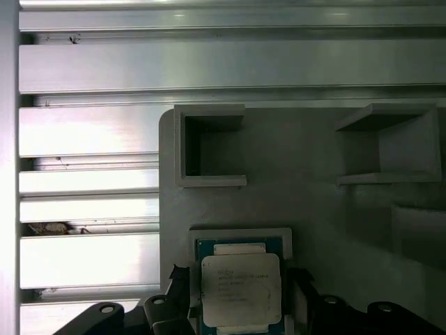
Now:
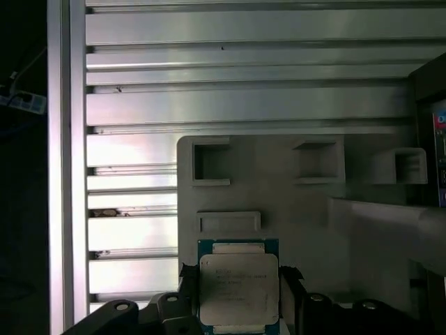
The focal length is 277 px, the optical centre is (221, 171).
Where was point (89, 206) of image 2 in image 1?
[22, 219]
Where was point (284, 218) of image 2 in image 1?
[327, 237]
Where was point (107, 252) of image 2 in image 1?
[53, 289]
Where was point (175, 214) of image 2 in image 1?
[158, 231]
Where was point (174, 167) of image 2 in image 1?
[157, 157]
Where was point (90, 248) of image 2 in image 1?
[22, 285]
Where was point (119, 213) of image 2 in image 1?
[72, 228]
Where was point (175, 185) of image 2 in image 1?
[157, 185]
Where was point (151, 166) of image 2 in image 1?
[123, 157]
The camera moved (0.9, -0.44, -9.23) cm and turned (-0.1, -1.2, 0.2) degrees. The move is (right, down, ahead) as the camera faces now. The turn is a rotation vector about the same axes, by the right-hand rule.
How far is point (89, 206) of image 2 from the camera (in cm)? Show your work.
Match in image 1: (22, 219)
Lens distortion: small
With the camera's turn undone = (22, 219) rotated by (0.1, 1.2, -0.2) degrees = (31, 218)
Shift in x = 31 - 89 = -58 px
Pixels from centre = 31 - 221 = -190 px
Depth = (focal length × move right - pixels from centre × move ahead) / shift = (277 × 0.9 - (-190) × (-9.23)) / (-58) = (249.3 - 1753.7) / (-58) = -1504.4 / (-58) = 25.9 cm
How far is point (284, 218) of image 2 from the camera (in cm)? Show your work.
Match in image 1: (327, 237)
Lens distortion: small
With the camera's turn undone = (327, 237) rotated by (0.1, 1.2, -0.2) degrees = (334, 237)
Shift in x = 334 - 284 = 50 px
Pixels from centre = 334 - 221 = 113 px
Depth = (focal length × move right - pixels from centre × move ahead) / shift = (277 × 0.9 - 113 × (-9.23)) / 50 = (249.3 - (-1042.99)) / 50 = 1292.29 / 50 = 25.8 cm
